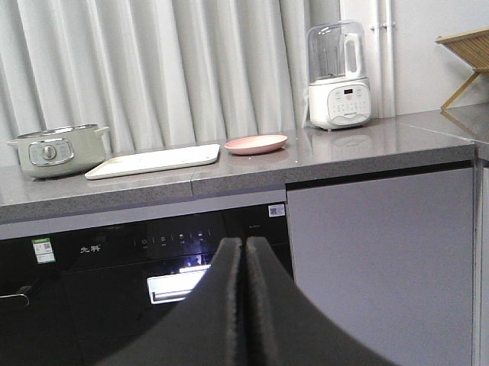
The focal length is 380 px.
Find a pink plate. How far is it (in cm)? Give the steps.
Position in the image: (272, 144)
Edge pixels: (227, 148), (285, 140)
Span in pixels = sqrt((285 - 227)**2 + (148 - 140)**2) = 59 px
True span ~ 17.6 cm
Depth = focal length * true span / span in pixels = 380 * 17.6 / 59 = 113.4 cm
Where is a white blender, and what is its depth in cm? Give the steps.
Position in the image: (338, 80)
Edge pixels: (336, 22), (341, 127)
Span in pixels = sqrt((341 - 336)**2 + (127 - 22)**2) = 105 px
True span ~ 36.6 cm
Depth = focal length * true span / span in pixels = 380 * 36.6 / 105 = 132.5 cm
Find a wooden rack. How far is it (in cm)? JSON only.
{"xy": [469, 46], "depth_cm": 130.5}
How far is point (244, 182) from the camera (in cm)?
92.2
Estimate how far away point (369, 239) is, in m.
0.976
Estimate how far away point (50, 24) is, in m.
1.460
